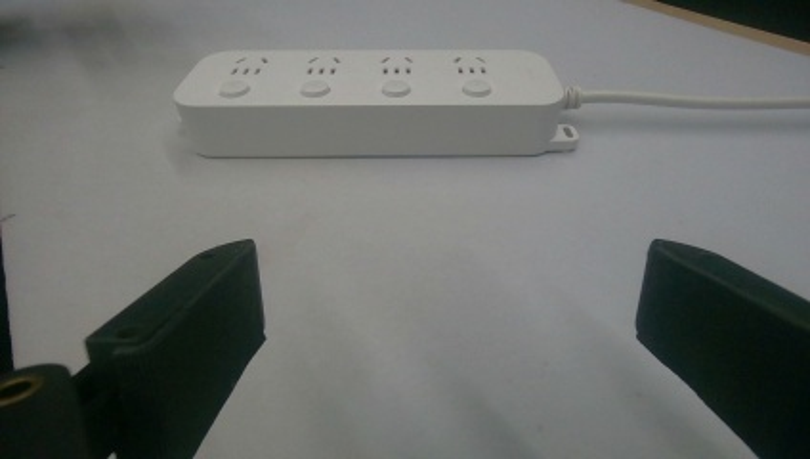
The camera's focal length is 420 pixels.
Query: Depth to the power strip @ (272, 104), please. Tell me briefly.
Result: The camera is 20cm from the power strip @ (272, 104).
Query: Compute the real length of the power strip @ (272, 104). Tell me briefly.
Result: Maybe 19cm.
